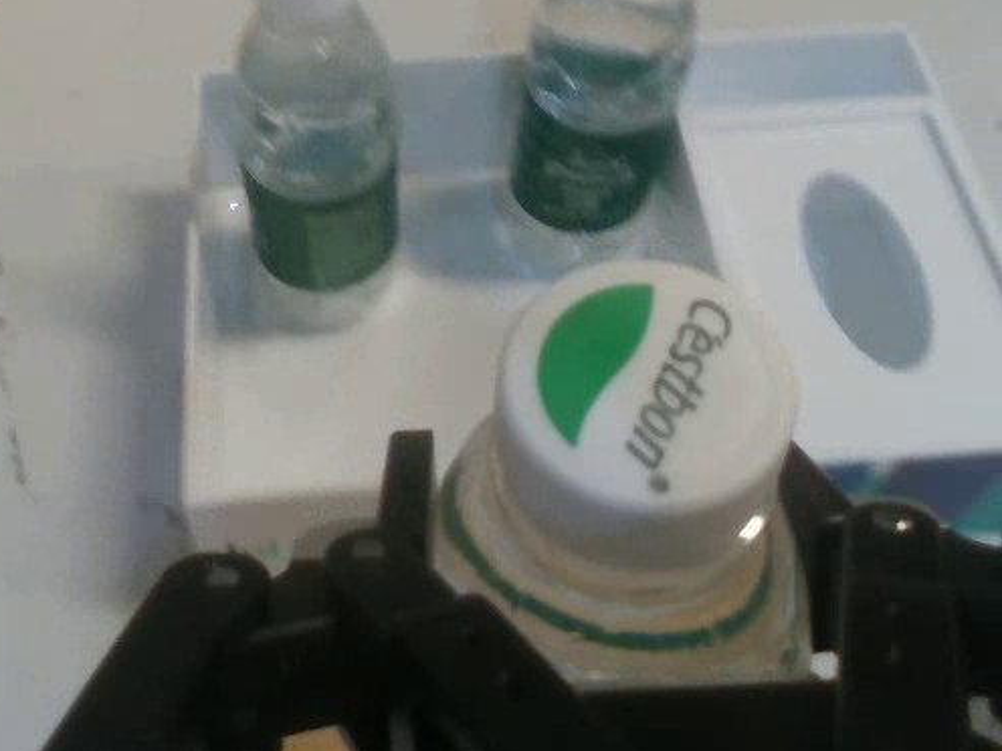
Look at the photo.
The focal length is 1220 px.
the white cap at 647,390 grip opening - 3.4 cm
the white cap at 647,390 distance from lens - 14.4 cm
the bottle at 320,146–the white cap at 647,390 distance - 28.5 cm
